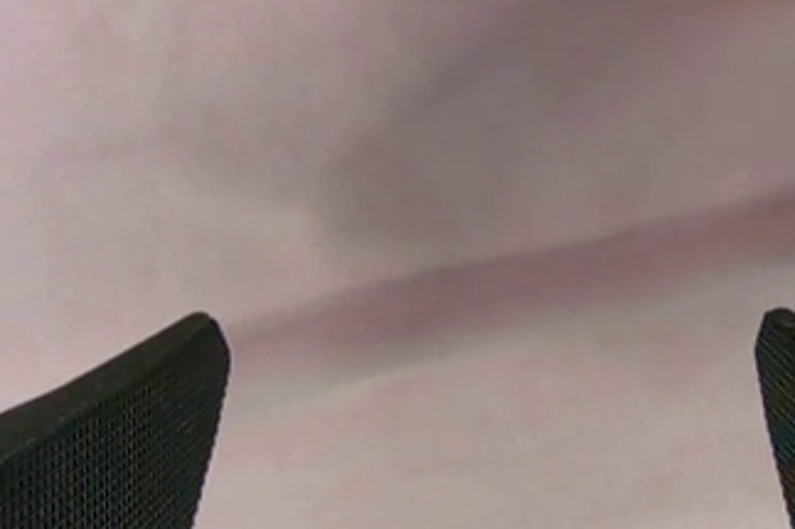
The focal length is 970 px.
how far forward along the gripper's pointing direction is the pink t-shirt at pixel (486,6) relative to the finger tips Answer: around 4.4 cm
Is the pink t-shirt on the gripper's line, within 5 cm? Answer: yes
